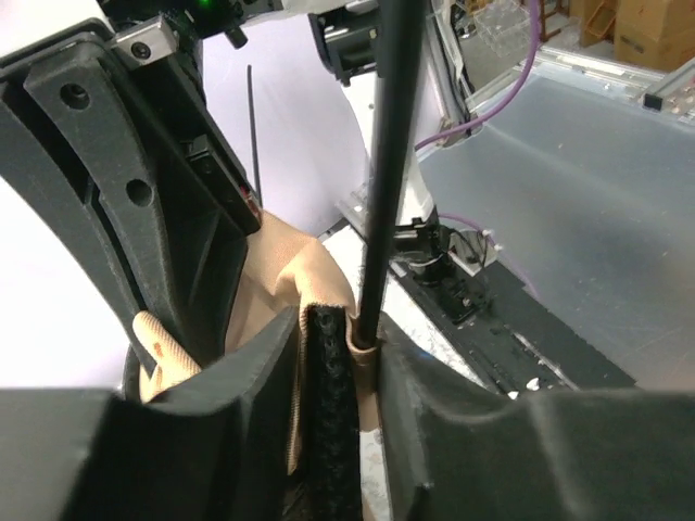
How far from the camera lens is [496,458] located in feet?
0.13

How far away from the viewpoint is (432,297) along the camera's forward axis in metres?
0.66

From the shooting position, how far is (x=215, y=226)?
18.0 cm

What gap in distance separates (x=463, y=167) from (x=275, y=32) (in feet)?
1.37

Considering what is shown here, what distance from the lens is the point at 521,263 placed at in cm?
63.8

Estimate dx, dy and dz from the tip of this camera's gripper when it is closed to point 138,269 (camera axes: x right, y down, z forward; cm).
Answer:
(-7.0, -1.6, 0.2)

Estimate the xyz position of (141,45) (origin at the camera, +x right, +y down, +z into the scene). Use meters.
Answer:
(-0.065, -0.073, 0.140)

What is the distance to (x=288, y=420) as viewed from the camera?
0.336ft

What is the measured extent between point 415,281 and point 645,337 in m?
0.31

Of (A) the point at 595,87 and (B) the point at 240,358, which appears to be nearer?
(B) the point at 240,358

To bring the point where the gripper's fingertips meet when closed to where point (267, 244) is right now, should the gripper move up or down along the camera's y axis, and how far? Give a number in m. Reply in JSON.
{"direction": "up", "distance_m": 0.027}

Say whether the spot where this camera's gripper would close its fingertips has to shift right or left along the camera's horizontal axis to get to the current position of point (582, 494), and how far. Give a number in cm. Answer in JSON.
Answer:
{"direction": "right", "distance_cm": 1.8}

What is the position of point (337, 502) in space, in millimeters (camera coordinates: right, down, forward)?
(0, 62, 111)

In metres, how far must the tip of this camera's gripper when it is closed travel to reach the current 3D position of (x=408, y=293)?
0.55

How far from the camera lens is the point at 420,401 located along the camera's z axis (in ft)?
0.23

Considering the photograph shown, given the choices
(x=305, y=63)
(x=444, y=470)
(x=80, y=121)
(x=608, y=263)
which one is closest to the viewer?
(x=444, y=470)

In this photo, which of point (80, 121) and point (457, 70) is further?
point (457, 70)

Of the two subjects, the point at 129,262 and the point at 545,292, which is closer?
the point at 129,262

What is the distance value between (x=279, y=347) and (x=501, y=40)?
272.9 centimetres

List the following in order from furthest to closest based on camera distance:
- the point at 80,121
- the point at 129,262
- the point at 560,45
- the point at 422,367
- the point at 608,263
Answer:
the point at 560,45 → the point at 608,263 → the point at 129,262 → the point at 80,121 → the point at 422,367

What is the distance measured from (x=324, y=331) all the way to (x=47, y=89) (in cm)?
11.0

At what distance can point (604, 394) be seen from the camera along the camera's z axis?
34mm

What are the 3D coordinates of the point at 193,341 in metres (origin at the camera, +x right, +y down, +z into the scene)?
(-0.053, 0.028, 0.155)

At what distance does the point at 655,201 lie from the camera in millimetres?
605

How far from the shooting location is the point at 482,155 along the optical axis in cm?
82.1

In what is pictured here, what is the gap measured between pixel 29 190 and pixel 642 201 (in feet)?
2.38

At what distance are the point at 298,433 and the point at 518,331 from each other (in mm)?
522
